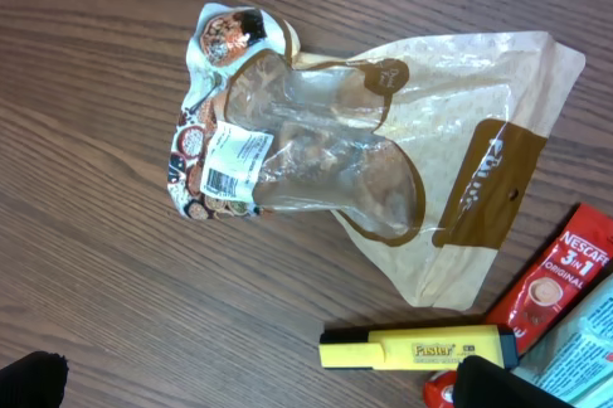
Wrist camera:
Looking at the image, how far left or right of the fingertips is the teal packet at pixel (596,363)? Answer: 18.3 cm right
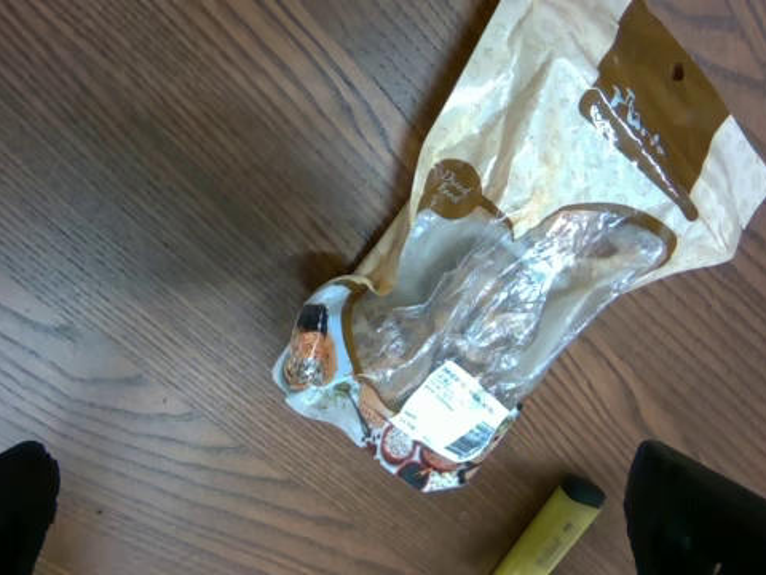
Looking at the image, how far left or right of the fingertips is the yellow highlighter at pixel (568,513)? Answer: 13.1 cm right
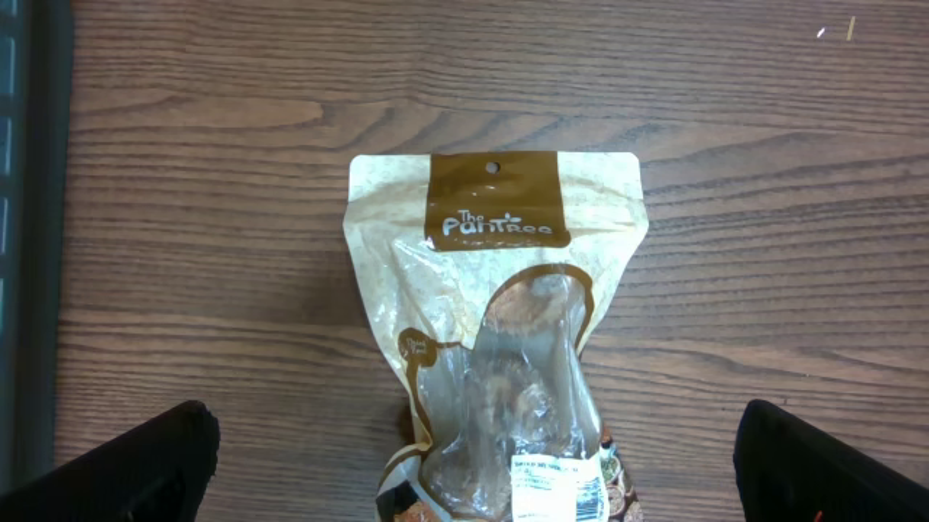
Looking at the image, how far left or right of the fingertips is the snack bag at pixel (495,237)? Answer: 1.5 cm right
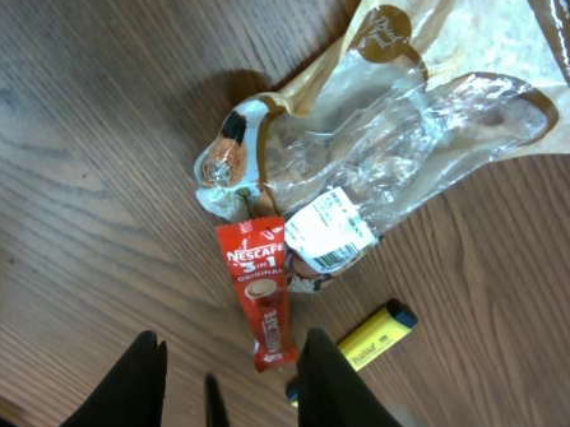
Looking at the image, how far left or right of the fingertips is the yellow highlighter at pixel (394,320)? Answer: 11.7 cm right
